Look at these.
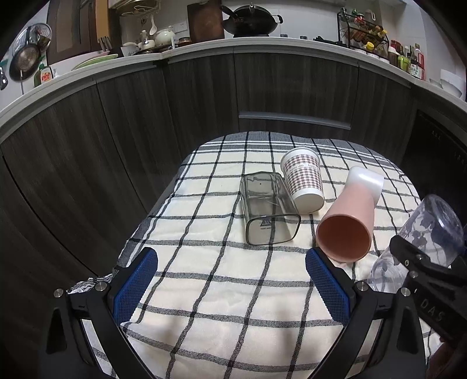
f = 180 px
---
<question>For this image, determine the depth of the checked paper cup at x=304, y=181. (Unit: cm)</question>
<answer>approximately 24 cm</answer>
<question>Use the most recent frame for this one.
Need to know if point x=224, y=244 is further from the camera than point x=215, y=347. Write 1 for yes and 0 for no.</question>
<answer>1</answer>
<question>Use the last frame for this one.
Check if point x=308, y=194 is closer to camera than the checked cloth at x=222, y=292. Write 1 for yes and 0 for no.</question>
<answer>0</answer>
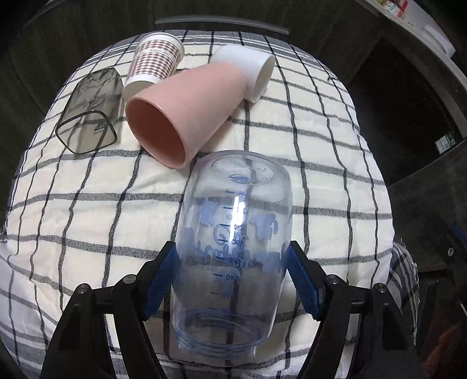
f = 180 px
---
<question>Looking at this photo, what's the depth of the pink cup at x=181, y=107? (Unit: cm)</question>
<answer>approximately 11 cm</answer>
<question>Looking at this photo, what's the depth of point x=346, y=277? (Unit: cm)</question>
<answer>approximately 15 cm</answer>
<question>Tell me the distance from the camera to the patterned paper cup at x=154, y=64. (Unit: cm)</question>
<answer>approximately 14 cm</answer>
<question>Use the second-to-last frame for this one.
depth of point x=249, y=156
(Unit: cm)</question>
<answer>approximately 40 cm</answer>
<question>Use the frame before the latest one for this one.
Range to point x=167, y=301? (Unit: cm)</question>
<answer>approximately 18 cm</answer>
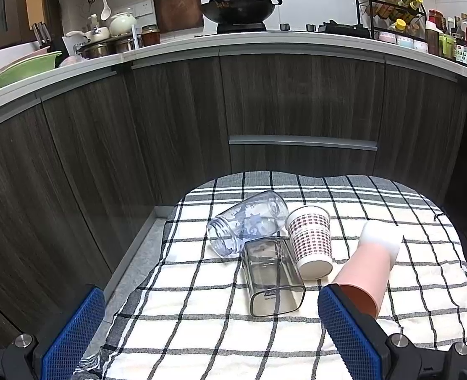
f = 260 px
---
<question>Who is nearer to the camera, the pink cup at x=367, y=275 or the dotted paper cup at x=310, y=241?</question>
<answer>the pink cup</answer>
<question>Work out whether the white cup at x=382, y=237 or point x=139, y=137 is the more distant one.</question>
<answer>point x=139, y=137</answer>
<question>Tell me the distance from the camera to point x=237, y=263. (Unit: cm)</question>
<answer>approximately 38 cm</answer>
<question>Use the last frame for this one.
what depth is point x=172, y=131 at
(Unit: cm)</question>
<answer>approximately 101 cm</answer>
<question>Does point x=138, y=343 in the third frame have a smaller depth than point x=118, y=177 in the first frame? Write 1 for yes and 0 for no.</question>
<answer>1</answer>
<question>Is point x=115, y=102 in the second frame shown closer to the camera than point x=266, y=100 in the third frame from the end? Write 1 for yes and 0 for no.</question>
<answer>1</answer>
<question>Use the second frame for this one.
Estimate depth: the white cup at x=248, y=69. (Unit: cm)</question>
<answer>approximately 15 cm</answer>
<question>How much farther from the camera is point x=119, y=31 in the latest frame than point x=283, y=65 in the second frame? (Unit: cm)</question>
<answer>87 cm</answer>
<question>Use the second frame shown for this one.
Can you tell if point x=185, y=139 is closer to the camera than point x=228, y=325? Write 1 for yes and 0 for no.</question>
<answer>0</answer>
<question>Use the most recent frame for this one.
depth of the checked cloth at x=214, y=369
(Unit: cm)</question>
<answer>approximately 24 cm</answer>
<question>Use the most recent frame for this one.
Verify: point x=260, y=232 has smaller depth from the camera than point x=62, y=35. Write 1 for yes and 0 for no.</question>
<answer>1</answer>
